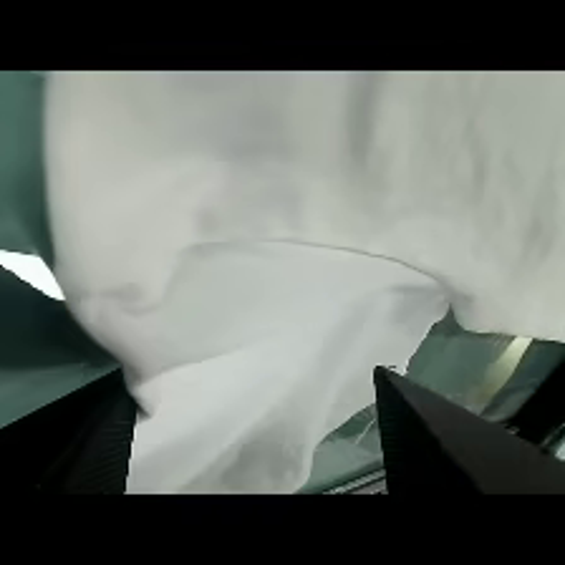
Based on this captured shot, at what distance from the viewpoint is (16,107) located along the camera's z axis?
106mm

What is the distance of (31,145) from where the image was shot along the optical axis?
0.368ft

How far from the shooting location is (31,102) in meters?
0.108

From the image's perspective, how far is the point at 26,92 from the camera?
4.17 inches
